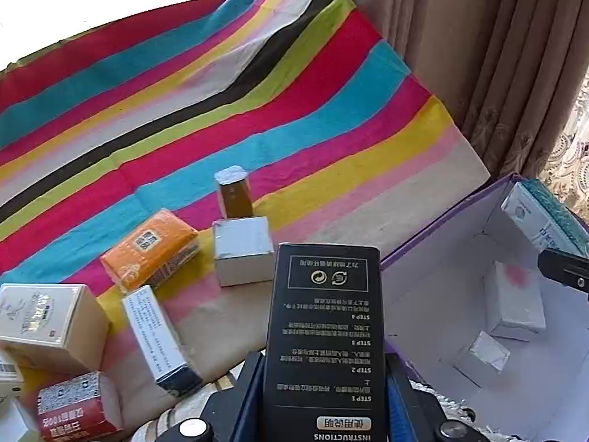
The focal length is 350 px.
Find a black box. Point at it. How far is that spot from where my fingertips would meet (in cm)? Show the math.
Where the fingertips would meet: pixel (320, 361), depth ≈ 13.1 cm
Black box: pixel (322, 427), depth ≈ 9.3 cm
Ahead = object depth − fingertip depth = 9.3 − 13.1 = -3.8 cm
Right of the fingertips ≈ 0.1 cm
Down from the fingertips ≈ 1.0 cm
Total distance = √(ahead² + right² + down²) = √((-3.8)² + 0.1² + 1.0²) = 3.9 cm
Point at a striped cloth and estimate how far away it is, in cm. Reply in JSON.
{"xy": [116, 124], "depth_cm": 43.2}
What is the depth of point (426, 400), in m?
0.09
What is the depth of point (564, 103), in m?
0.70
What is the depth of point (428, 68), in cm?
76.6
